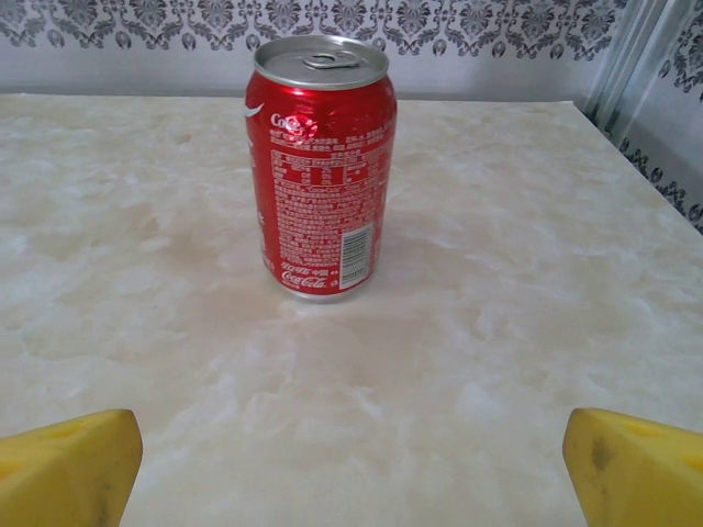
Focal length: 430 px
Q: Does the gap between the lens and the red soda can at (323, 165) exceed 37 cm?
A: No
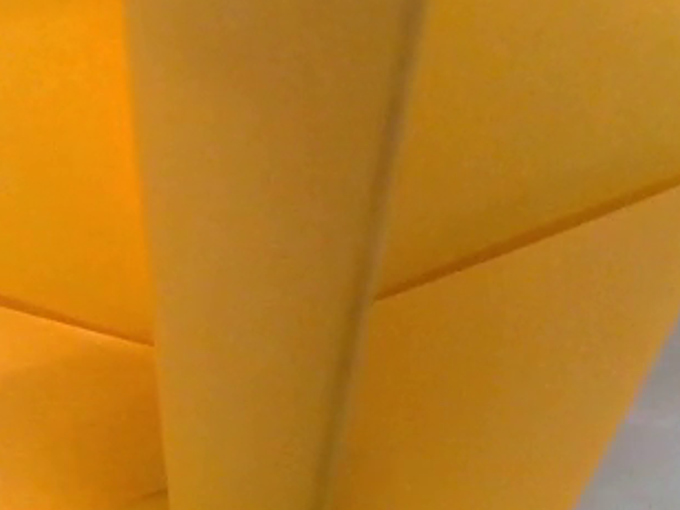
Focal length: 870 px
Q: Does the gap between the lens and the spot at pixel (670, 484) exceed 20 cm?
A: No
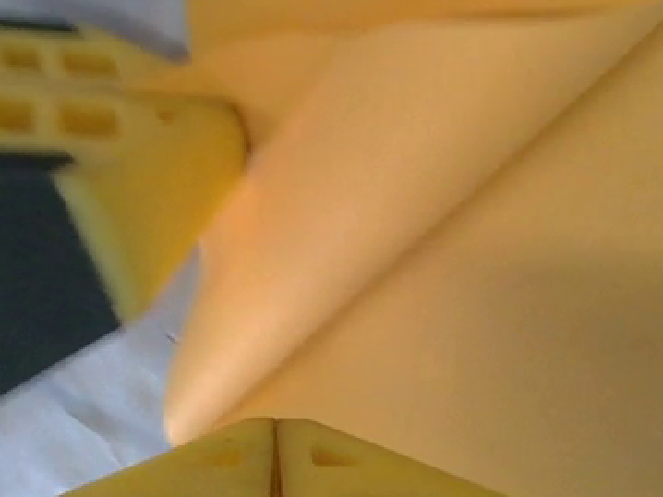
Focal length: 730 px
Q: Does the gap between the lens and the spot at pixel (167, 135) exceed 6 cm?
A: Yes
